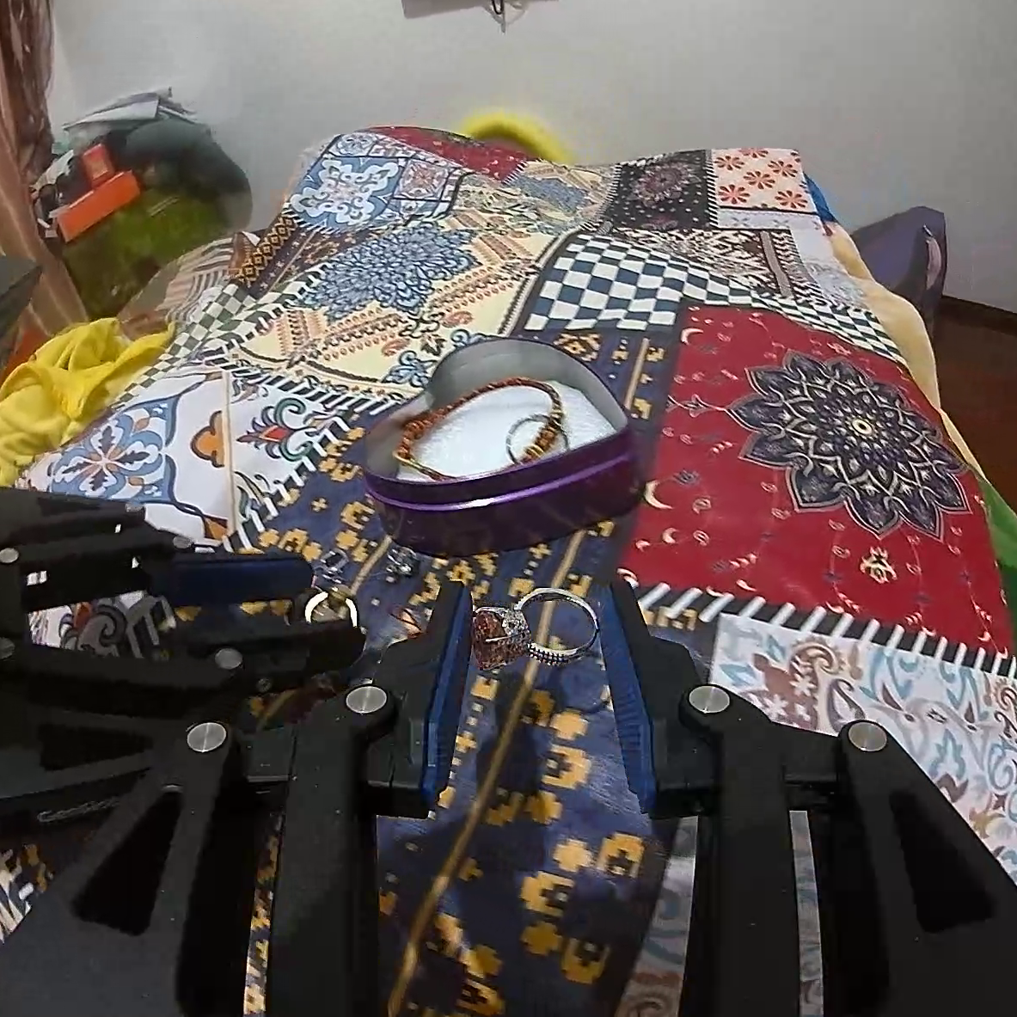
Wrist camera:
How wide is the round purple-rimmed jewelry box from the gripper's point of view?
9.3 centimetres.
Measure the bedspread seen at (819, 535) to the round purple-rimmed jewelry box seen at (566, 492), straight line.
9.1 centimetres.
